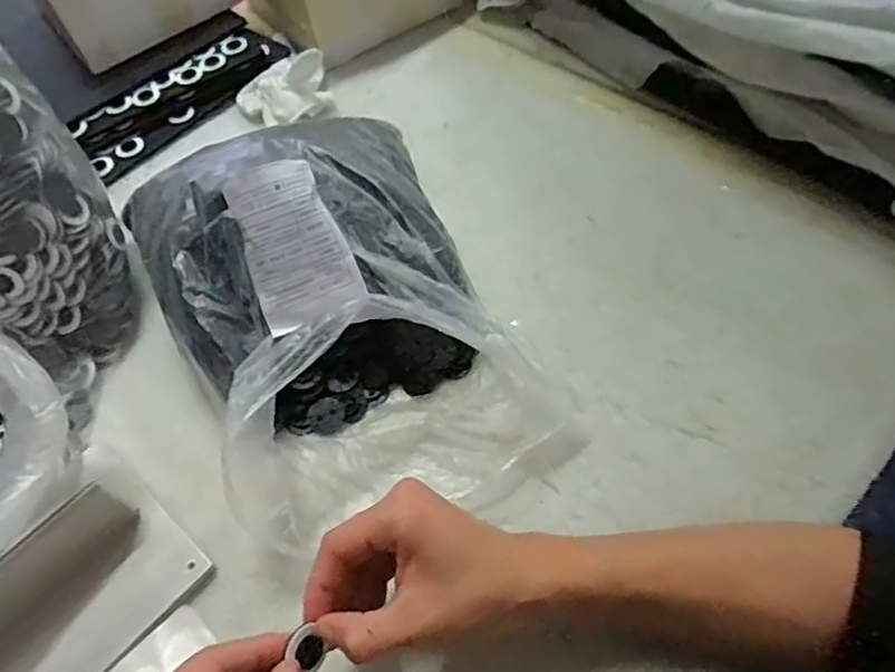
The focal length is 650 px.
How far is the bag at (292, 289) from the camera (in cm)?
47.7
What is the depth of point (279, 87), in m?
0.662
